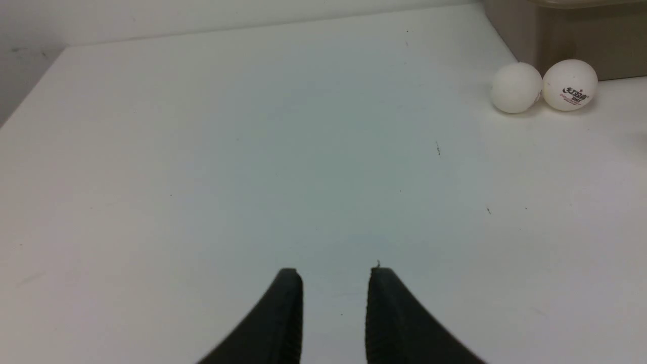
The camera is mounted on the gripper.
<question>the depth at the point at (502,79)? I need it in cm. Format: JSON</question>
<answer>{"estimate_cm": 35.4}</answer>
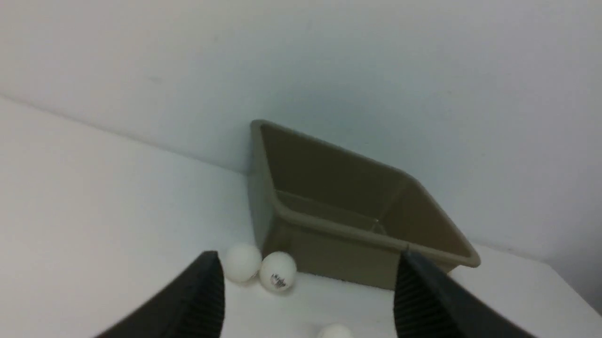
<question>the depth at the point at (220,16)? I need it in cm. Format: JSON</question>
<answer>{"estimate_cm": 51.4}</answer>
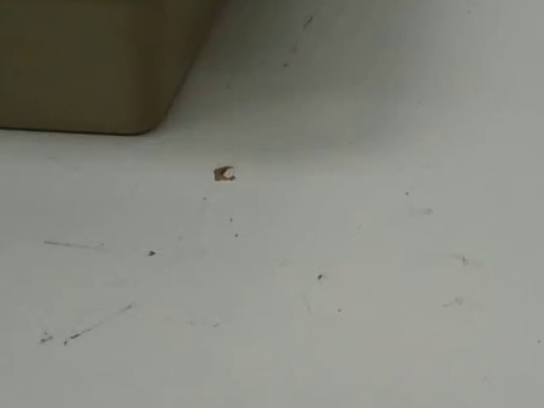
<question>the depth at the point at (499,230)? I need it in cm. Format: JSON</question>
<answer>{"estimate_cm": 39.4}</answer>
